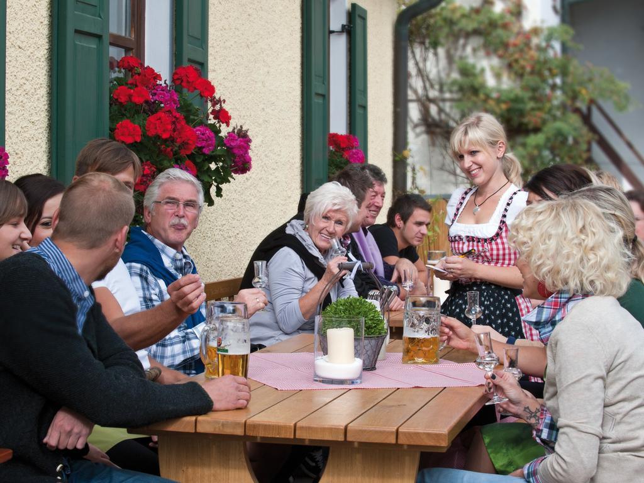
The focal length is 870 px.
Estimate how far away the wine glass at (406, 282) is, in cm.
476.2
